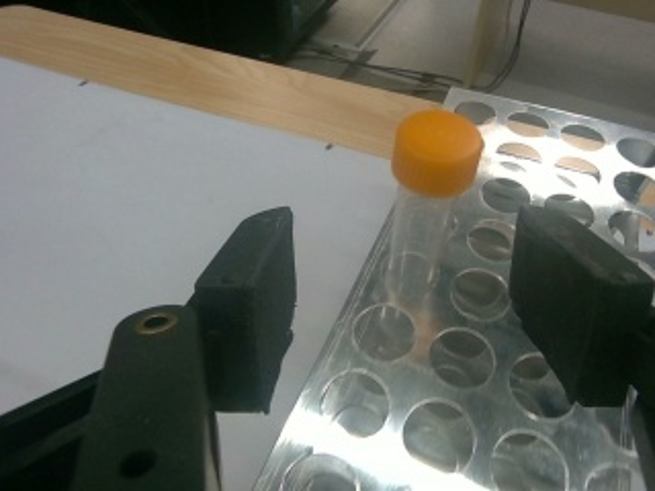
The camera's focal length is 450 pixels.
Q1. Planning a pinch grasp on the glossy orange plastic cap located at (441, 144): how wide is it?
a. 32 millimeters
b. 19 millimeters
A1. b. 19 millimeters

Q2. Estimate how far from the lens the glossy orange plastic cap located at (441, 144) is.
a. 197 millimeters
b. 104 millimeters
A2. b. 104 millimeters

